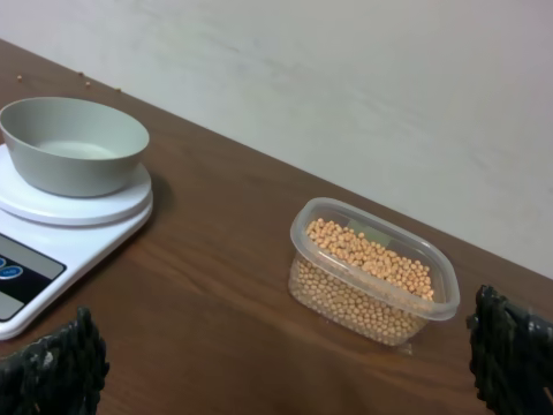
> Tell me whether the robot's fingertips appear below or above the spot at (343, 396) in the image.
above
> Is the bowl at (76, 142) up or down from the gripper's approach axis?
down
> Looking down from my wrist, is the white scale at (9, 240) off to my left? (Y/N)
Y
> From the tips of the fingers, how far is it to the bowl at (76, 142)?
around 36.1 centimetres
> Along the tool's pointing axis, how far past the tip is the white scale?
around 16.9 centimetres
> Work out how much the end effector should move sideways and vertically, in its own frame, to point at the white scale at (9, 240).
20.1 centimetres to the left, 6.8 centimetres down
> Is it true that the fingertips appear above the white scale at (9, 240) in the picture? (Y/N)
N
